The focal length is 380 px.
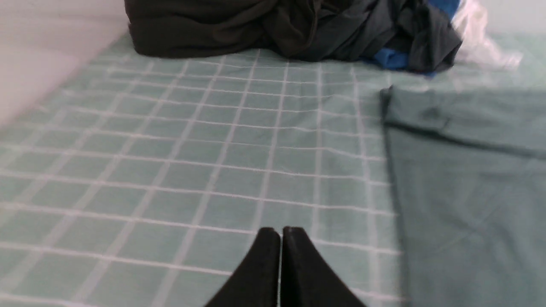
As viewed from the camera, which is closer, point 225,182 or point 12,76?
point 225,182

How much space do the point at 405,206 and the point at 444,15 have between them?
0.363 metres

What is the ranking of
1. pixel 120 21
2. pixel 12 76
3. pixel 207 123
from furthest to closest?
pixel 120 21 → pixel 12 76 → pixel 207 123

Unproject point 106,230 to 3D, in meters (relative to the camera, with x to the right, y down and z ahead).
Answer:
(-0.126, 0.054, 0.289)

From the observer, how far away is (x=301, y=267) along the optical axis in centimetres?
8.9

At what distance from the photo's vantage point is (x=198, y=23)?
0.558m

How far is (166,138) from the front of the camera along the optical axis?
399mm

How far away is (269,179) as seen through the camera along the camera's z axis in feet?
1.184

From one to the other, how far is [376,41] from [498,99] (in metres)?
0.188

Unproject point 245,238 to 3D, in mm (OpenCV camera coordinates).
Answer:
(-22, 63, 299)

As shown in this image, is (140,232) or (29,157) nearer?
(140,232)

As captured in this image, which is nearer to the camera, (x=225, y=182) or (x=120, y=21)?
(x=225, y=182)

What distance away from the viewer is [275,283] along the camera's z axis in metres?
0.086

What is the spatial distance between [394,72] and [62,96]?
1.496 ft

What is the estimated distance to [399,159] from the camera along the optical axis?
408 millimetres

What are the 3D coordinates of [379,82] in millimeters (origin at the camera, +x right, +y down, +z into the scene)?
(151, -109, 557)

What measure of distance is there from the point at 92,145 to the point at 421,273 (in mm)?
318

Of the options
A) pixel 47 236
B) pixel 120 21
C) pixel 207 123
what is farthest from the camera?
pixel 120 21

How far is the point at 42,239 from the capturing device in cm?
27.5

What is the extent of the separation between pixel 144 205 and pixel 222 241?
75 millimetres

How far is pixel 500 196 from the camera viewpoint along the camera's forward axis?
37.4 cm

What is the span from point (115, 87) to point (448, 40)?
0.470m

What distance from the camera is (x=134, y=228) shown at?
0.965 feet
